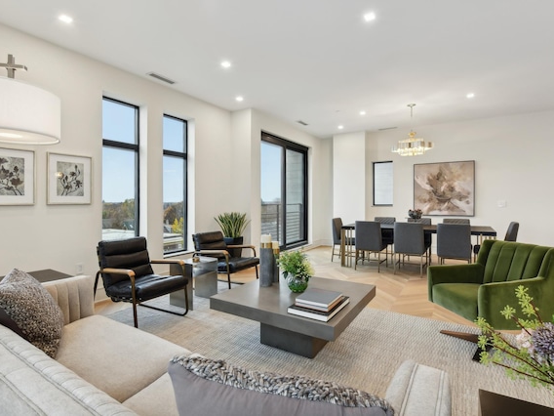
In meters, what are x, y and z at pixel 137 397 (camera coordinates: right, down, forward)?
(-0.58, 0.79, 1.28)

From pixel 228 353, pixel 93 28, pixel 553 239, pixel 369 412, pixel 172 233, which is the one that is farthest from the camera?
pixel 553 239

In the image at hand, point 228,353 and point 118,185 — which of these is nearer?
point 228,353

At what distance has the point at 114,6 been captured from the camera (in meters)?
2.75

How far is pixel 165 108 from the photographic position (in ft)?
15.4

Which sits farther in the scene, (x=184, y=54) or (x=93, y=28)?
(x=184, y=54)

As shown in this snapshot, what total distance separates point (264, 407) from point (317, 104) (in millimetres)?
5478

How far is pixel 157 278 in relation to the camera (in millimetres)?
3232

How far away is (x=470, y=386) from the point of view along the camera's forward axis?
2057mm

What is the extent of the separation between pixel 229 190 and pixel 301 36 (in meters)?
3.24

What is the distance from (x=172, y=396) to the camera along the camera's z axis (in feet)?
4.18

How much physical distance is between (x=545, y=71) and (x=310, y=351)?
4.80 m

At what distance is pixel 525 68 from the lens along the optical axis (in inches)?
159

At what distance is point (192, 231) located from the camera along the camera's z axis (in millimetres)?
5215

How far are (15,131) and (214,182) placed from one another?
3890 millimetres

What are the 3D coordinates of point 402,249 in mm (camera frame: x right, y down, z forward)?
(2096, 693, 5121)

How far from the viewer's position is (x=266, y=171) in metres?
6.80

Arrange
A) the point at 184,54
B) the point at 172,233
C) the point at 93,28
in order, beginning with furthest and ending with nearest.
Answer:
1. the point at 172,233
2. the point at 184,54
3. the point at 93,28

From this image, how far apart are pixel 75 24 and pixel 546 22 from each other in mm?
4640

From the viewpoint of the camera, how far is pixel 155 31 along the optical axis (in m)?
3.17

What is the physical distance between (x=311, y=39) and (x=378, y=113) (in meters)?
3.23

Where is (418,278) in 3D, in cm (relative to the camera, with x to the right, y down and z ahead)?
(226, 113, 488)

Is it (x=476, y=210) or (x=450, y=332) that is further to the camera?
(x=476, y=210)
